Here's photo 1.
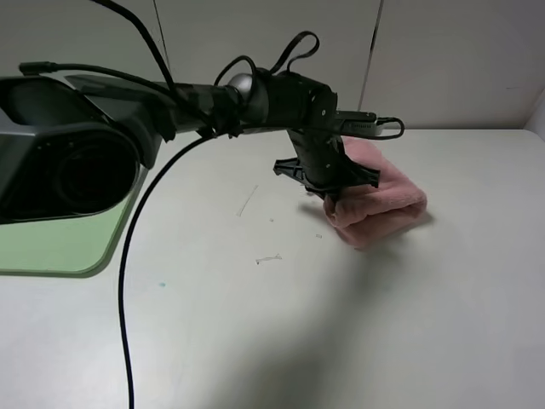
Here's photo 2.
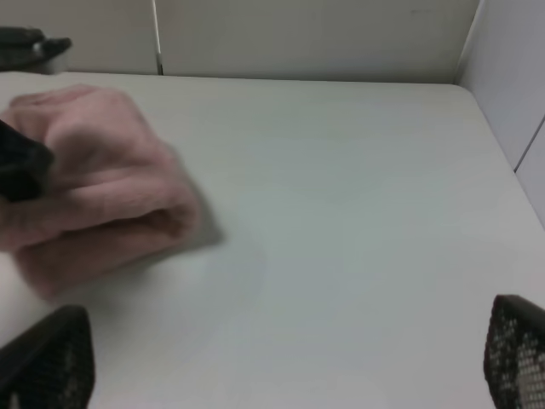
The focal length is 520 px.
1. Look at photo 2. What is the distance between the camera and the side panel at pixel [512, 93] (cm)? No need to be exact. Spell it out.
Sixty-one centimetres.
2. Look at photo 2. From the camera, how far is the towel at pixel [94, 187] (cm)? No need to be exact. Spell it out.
Forty-one centimetres.
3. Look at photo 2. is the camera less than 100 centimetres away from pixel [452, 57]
Yes.
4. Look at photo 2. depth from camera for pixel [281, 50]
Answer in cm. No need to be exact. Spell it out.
Seventy centimetres.
